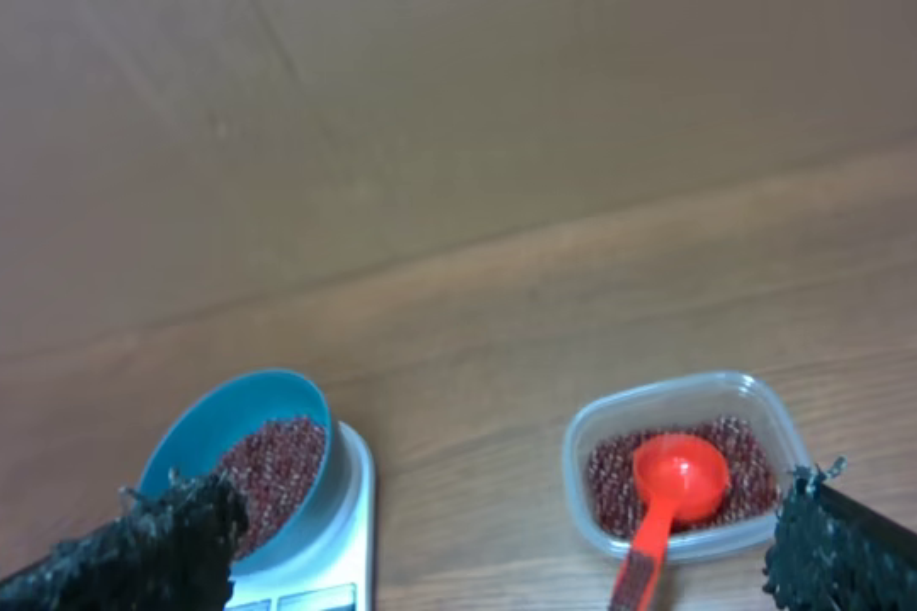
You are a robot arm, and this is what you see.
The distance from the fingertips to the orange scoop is 0.34 meters.
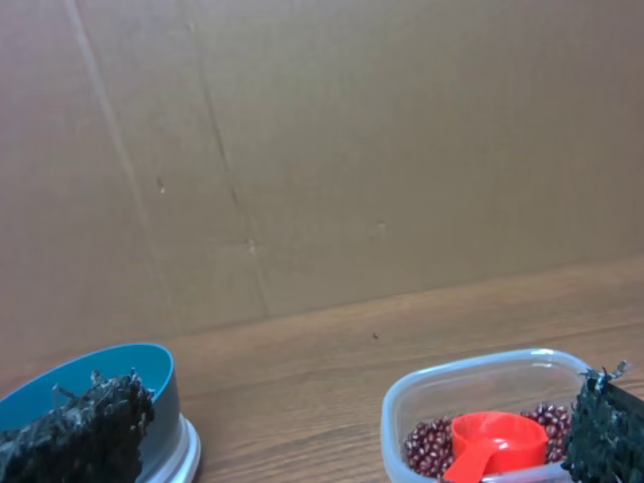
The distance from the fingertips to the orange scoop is 0.27 meters.
